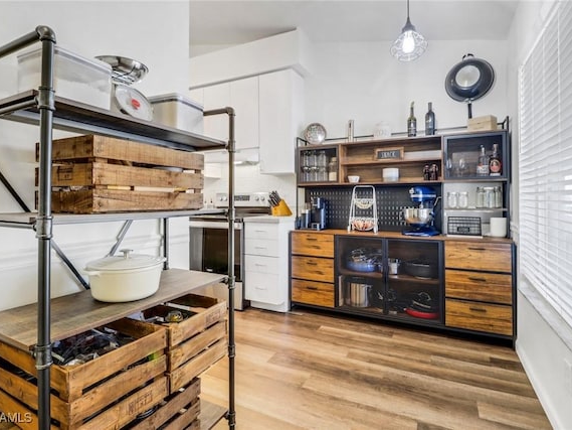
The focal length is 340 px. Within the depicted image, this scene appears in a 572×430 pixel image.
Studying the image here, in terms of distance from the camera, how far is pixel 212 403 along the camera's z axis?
176cm

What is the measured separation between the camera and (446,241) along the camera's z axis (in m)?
2.77

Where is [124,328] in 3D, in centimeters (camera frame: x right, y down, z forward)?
(-62, 44, 131)

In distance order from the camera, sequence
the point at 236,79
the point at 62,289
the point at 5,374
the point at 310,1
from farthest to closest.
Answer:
the point at 236,79
the point at 310,1
the point at 62,289
the point at 5,374

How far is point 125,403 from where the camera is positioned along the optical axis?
1.09 meters

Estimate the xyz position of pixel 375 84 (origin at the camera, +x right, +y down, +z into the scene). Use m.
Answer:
(0.92, -1.35, 3.51)

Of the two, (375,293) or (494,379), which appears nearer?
(494,379)

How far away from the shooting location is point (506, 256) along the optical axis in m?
2.57

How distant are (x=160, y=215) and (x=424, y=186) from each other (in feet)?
8.93

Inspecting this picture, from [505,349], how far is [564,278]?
1.23 meters

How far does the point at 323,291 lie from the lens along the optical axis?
10.6ft

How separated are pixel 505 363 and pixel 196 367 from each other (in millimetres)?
2134

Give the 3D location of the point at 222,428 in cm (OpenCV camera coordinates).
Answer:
(-31, 105, 167)

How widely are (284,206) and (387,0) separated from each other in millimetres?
2073

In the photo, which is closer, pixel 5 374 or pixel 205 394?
pixel 5 374

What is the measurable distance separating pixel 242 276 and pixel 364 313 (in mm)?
1233

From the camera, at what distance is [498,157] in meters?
2.83

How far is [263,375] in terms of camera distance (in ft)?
7.10

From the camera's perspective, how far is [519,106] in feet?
7.98

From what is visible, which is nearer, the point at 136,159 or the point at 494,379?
the point at 136,159

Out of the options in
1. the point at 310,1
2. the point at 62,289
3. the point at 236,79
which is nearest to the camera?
the point at 62,289

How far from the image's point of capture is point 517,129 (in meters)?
2.52

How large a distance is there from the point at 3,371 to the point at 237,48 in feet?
11.6
